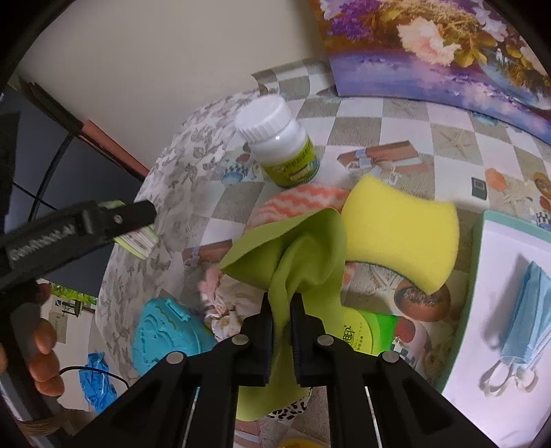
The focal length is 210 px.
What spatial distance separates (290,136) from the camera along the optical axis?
0.167 m

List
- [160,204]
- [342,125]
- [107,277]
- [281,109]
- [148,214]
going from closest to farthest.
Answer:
[148,214] < [281,109] < [342,125] < [160,204] < [107,277]

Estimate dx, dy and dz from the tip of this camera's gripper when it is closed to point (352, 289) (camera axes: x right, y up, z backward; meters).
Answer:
(0.062, -0.004, -0.044)

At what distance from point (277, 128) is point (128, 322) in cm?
40.0

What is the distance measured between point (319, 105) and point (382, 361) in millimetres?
342

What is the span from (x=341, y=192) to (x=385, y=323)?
4.94 inches

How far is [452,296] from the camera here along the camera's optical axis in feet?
0.423

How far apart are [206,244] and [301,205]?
146mm

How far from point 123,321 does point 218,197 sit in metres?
0.311

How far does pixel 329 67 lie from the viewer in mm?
263

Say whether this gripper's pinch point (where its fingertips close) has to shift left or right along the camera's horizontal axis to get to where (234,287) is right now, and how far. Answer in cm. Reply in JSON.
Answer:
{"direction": "left", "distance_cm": 3.3}

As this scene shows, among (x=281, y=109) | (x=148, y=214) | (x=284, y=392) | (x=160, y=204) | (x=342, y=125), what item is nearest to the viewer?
(x=284, y=392)

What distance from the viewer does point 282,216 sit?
0.603 feet

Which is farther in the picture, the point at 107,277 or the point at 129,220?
the point at 107,277

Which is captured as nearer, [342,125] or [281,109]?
[281,109]

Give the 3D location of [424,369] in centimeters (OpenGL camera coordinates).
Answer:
(11.8, -10.3, -11.8)

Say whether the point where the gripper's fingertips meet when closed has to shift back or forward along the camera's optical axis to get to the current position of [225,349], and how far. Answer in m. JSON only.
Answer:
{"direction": "back", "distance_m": 0.057}

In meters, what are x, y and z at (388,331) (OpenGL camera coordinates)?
(0.078, -0.063, -0.127)

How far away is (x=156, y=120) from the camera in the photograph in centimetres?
66.2

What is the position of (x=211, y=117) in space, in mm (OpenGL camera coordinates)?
(-166, 307, -436)

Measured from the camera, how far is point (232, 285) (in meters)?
0.147

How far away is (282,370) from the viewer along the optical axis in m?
0.101

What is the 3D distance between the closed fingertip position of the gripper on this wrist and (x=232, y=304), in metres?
0.037

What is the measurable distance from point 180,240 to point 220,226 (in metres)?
0.084

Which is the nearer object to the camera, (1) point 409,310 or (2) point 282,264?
(2) point 282,264

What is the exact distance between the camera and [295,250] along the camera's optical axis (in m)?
0.122

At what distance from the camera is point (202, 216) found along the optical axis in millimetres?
295
